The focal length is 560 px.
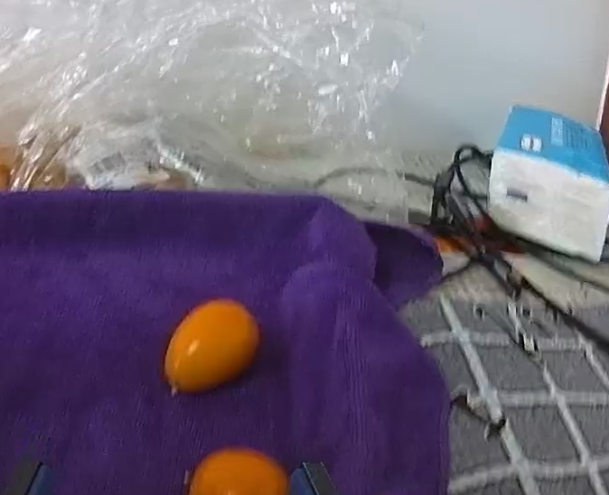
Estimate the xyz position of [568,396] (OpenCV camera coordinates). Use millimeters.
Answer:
(131, 65, 242)

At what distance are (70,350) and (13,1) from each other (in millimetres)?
266

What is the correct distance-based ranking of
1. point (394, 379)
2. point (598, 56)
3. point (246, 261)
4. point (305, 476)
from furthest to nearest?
1. point (598, 56)
2. point (246, 261)
3. point (394, 379)
4. point (305, 476)

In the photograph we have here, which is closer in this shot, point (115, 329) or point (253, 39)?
point (115, 329)

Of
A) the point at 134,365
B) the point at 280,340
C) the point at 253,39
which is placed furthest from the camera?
the point at 253,39

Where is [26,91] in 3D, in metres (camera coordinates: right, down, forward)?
(-0.196, -0.122, 0.363)

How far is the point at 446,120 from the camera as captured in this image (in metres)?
0.484

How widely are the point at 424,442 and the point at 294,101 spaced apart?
10.05 inches

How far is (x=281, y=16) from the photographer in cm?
32.8

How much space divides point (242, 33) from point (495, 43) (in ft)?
0.801

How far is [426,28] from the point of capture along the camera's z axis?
17.40 inches

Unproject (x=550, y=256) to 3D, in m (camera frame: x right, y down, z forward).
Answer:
(0.168, 0.001, 0.353)

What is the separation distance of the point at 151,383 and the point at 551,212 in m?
0.281

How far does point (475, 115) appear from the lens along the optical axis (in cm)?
48.5

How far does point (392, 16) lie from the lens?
1.194 feet

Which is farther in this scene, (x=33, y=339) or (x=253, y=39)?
(x=253, y=39)

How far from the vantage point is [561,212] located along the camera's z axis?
349mm

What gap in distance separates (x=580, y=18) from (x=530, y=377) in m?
0.380

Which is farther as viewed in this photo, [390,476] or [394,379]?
[394,379]

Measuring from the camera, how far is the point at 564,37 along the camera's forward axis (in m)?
0.461

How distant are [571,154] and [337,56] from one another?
175mm

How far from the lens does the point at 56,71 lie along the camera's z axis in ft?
1.198

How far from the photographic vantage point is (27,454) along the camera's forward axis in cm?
18.2
